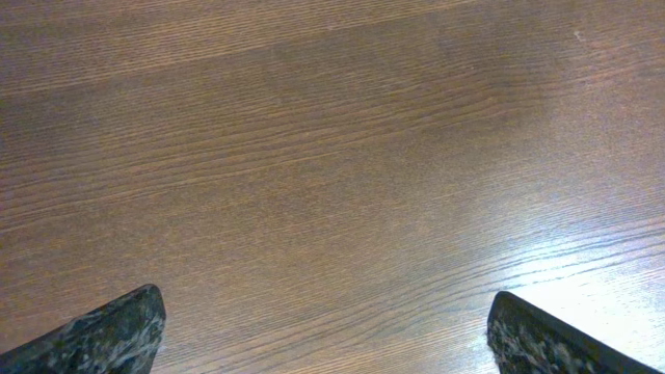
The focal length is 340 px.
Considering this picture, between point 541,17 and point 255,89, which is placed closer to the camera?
point 255,89

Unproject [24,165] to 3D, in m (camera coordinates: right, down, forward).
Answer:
(-0.257, -0.018, 0.278)

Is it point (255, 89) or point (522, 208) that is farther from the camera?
point (522, 208)

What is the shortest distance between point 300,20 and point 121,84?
0.17m

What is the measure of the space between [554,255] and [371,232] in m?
0.18

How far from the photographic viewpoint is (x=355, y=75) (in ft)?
1.00

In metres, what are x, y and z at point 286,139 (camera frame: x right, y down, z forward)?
(-0.041, -0.042, 0.298)

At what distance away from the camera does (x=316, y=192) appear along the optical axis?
30.0 centimetres

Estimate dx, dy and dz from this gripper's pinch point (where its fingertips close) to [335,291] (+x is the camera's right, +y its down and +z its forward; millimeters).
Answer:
(3, 59, 205)

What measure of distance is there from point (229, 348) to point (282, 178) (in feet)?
0.51

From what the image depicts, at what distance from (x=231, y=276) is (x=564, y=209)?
0.32 metres

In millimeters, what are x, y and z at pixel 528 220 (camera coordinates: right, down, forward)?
(185, 31, 317)

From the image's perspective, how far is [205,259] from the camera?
0.954 feet

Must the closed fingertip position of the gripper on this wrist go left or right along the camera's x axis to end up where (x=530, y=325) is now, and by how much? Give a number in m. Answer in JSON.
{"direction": "right", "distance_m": 0.047}

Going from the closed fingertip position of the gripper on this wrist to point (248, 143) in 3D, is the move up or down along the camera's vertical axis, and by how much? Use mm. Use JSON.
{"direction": "up", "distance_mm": 72}

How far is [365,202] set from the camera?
0.30 meters

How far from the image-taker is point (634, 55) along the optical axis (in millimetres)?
328

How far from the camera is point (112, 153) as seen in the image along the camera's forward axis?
0.28m

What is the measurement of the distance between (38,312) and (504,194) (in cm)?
41.9

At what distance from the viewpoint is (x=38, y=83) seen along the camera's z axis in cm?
28.0

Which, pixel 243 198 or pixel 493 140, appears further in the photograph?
pixel 493 140

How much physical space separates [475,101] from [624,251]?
21.0 centimetres

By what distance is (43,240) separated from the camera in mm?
279

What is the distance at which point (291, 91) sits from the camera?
0.979ft

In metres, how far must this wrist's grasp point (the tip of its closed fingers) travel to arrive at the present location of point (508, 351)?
0.05
